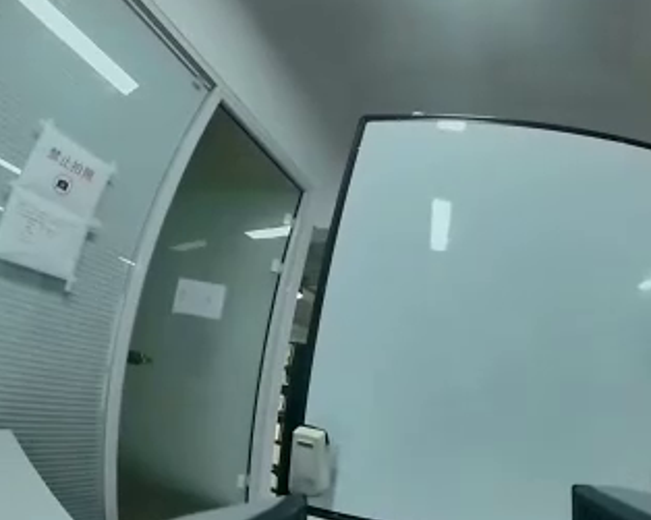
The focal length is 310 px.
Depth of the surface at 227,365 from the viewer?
1824 mm, roughly.
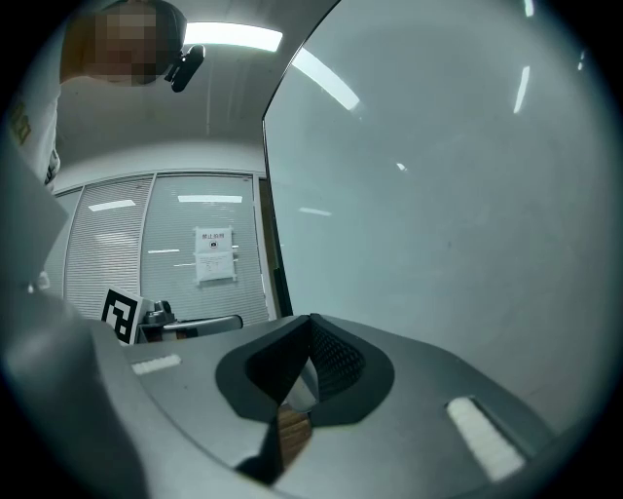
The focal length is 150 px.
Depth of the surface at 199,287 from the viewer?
987 mm, roughly.
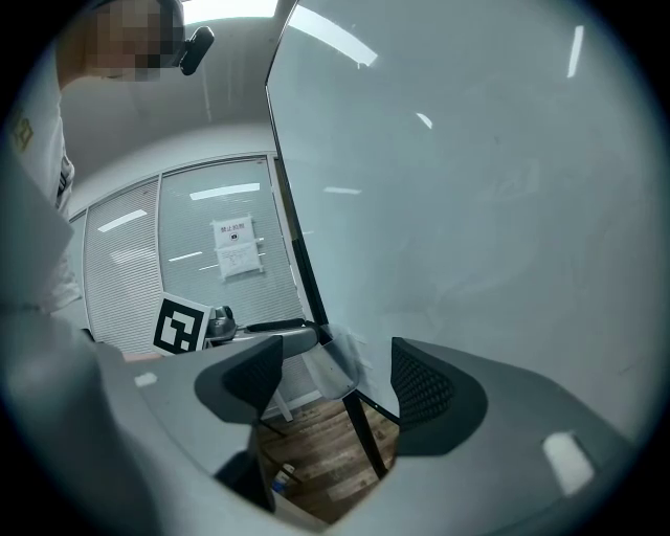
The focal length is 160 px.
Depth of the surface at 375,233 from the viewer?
141 mm, roughly.
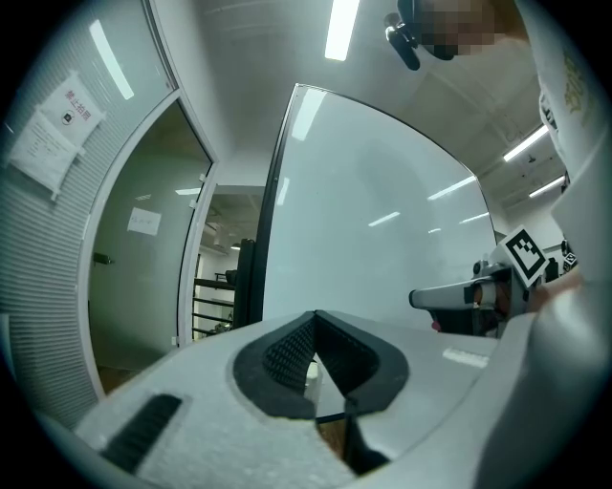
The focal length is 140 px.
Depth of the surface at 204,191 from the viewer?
1340 mm, roughly.
